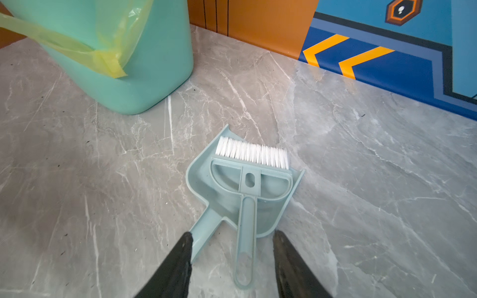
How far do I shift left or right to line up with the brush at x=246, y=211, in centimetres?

Approximately 1.7 centimetres to the right.

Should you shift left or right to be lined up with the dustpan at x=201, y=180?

Left.

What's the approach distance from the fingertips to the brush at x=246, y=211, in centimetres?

6.8 centimetres forward.

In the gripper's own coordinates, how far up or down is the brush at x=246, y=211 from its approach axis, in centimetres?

In the gripper's frame, the vertical correction needed to align with the brush at x=246, y=211 is 5.4 centimetres down.

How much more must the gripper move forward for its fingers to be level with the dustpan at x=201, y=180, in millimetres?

Still 119 millimetres.

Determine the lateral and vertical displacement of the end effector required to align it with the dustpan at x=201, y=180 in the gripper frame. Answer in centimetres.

Move 3.9 centimetres to the left and 5.6 centimetres down.

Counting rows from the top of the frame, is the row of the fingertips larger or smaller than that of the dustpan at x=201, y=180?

The row number is larger for the fingertips.

